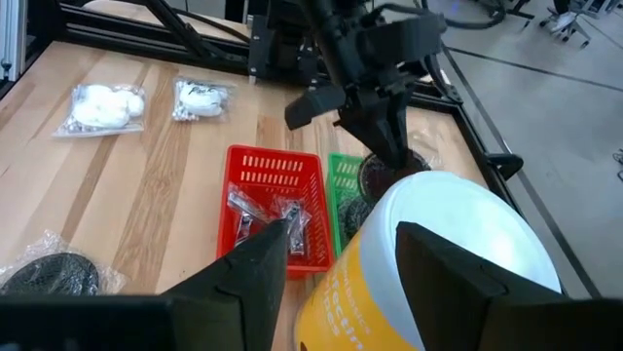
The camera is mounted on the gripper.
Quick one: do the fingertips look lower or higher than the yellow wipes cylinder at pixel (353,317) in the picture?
higher
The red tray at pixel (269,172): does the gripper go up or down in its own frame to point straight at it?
down
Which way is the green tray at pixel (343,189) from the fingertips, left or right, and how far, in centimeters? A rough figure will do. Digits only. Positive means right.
3
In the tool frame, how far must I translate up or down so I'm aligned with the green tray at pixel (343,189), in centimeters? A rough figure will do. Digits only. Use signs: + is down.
11
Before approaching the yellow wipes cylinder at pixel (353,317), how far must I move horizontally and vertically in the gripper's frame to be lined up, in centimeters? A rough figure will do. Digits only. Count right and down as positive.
(1, 9)
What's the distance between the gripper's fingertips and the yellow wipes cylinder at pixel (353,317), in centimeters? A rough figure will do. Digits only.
10
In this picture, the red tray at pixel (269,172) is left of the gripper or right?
left
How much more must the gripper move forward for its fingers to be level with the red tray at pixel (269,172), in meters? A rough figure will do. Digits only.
0.28
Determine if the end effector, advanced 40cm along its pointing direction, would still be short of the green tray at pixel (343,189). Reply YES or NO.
NO
